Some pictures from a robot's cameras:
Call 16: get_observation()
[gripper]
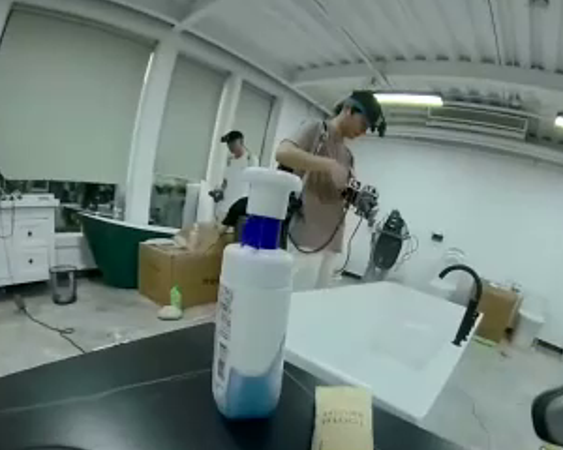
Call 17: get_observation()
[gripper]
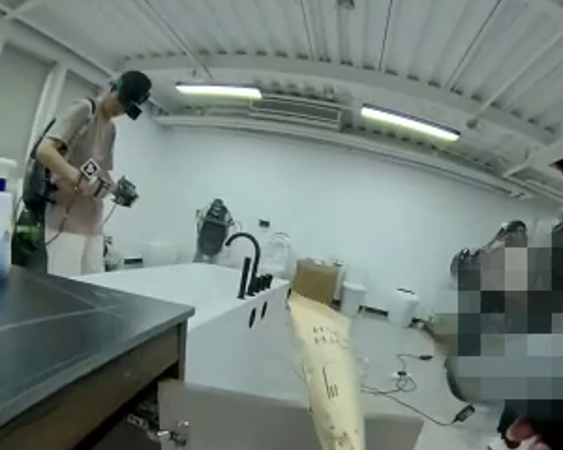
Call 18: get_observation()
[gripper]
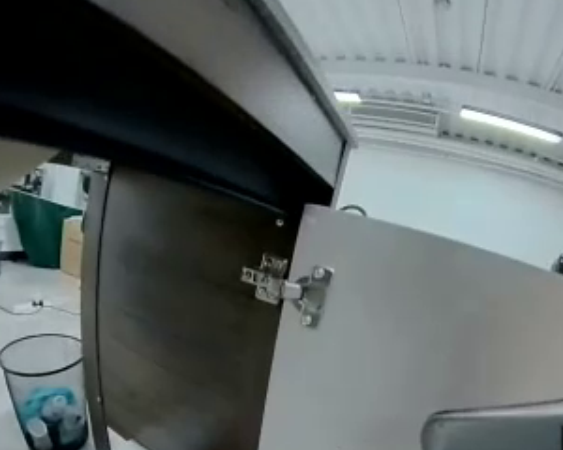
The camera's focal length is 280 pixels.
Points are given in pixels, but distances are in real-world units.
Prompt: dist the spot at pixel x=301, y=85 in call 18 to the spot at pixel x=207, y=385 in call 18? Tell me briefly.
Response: Just about 1.2 feet.

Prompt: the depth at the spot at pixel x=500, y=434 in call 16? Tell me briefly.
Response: 3.2 feet from the camera.

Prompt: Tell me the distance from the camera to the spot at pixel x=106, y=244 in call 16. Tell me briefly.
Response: About 8.2 feet from the camera.

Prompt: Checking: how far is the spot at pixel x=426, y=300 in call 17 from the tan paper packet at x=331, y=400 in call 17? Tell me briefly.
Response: Roughly 15.3 feet in a straight line.

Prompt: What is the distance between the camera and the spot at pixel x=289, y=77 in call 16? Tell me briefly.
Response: It's about 13.8 feet away.

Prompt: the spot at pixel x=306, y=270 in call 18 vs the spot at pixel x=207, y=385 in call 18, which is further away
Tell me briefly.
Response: That's the spot at pixel x=207, y=385 in call 18.

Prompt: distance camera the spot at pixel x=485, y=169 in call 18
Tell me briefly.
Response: Its depth is about 12.3 feet.

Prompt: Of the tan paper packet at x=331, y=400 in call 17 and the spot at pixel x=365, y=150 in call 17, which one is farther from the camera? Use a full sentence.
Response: The spot at pixel x=365, y=150 in call 17 is the more distant one.

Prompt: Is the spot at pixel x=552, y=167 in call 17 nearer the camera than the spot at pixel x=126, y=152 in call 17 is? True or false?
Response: True

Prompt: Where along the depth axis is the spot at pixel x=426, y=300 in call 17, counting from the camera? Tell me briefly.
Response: Its depth is about 13.2 feet.

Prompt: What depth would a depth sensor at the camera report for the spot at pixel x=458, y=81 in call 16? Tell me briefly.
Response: Its depth is about 9.0 feet.

